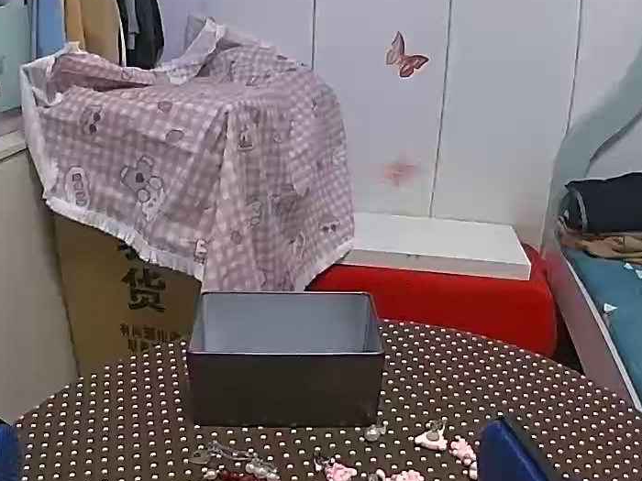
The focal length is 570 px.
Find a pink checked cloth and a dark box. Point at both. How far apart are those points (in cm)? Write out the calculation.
Pink checked cloth: pixel (214, 160), depth: about 100.3 cm
Dark box: pixel (270, 359), depth: about 39.6 cm
Offset in the image plane: about 26.7 cm
Depth offset = 100.3 - 39.6 = 60.7 cm
Total distance = sqrt(offset in the image plane^2 + depth offset^2) = sqrt(26.7^2 + 60.7^2) = 66.3 cm
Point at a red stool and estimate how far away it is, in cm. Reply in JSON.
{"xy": [504, 309], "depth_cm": 141.7}
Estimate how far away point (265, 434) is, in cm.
41.3
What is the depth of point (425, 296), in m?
1.460
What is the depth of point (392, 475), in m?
0.361
